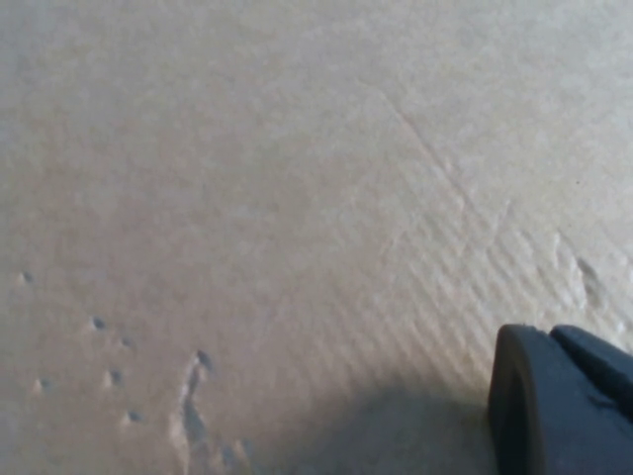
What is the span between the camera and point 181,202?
13.0cm

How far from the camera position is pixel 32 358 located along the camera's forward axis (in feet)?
0.366

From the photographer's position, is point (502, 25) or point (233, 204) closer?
point (233, 204)

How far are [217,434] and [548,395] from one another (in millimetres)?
57

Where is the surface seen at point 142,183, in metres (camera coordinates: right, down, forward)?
(-0.038, -0.013, 0.131)

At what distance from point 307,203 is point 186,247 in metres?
0.028

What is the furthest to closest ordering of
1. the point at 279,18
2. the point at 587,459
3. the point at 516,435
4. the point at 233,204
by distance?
the point at 279,18
the point at 233,204
the point at 516,435
the point at 587,459

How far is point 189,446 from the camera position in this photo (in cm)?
10.8

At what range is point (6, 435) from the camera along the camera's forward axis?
10.5 centimetres

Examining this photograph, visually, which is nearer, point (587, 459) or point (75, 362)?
point (587, 459)

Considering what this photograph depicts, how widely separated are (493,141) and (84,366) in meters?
0.106

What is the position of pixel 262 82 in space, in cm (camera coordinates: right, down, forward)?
(-1.4, -4.0, 14.9)

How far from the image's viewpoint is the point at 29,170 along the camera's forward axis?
129mm

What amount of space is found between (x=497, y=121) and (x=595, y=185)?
2.8 cm

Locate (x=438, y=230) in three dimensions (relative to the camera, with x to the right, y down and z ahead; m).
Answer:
(0.027, -0.003, 0.135)

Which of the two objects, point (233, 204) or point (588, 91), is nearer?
point (233, 204)

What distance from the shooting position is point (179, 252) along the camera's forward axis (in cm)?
12.5

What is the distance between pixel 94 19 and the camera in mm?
152

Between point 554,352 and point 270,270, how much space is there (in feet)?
0.185

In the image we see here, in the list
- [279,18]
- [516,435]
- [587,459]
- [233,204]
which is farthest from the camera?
[279,18]

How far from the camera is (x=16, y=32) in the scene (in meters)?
0.147

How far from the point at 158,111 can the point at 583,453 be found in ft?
0.366

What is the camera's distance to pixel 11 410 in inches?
4.22
